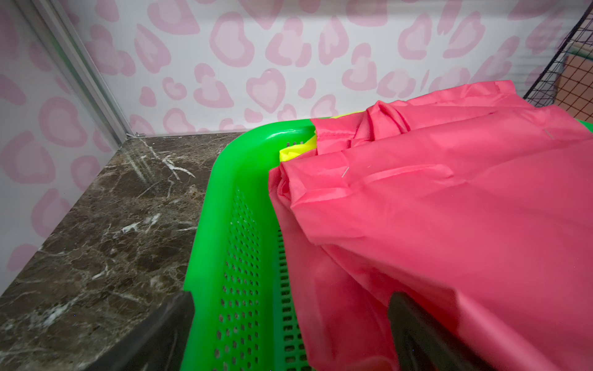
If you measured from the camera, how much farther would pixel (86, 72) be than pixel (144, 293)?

about 12.2 centimetres

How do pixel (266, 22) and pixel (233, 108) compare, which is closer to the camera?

pixel (266, 22)

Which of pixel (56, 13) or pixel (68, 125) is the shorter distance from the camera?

pixel (56, 13)

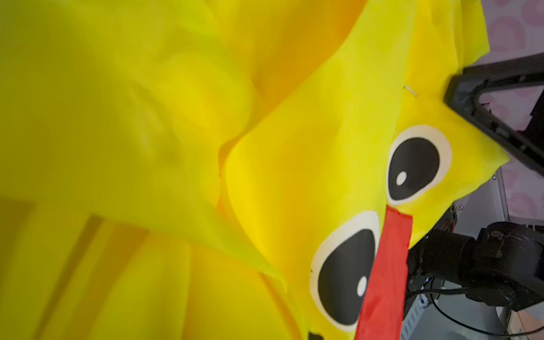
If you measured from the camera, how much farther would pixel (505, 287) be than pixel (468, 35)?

about 14.9 centimetres

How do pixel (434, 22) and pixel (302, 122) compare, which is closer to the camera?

pixel (302, 122)

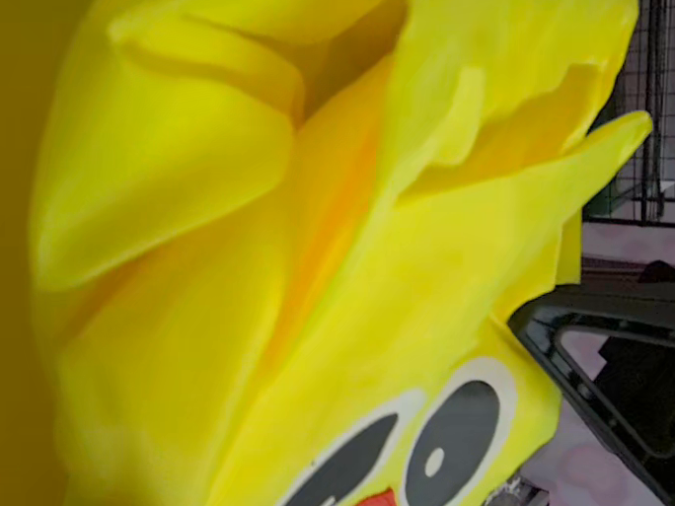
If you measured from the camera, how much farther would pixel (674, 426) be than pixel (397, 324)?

about 14.5 centimetres

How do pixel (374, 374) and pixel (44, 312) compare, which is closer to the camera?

pixel (44, 312)

